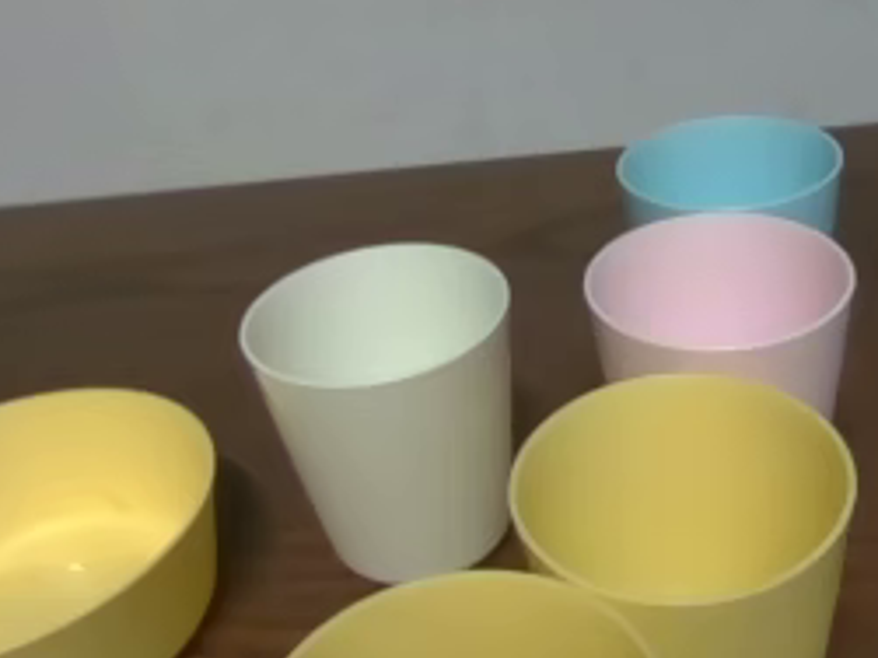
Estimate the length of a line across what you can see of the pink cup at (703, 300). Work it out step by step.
Real span ≈ 7.7 cm
Edge pixels: (585, 281), (844, 323)
Span in pixels = √((844 - 585)² + (323 - 281)²) = 262 px
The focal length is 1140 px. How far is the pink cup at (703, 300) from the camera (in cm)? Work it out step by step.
Depth = focal length · real span / span in pixels = 1140 · 7.7 / 262 = 33.5 cm
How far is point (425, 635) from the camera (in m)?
0.232
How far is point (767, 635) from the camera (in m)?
0.233
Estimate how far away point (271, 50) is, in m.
0.582
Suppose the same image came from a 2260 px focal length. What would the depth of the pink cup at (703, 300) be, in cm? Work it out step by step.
Depth = focal length · real span / span in pixels = 2260 · 7.7 / 262 = 66.4 cm
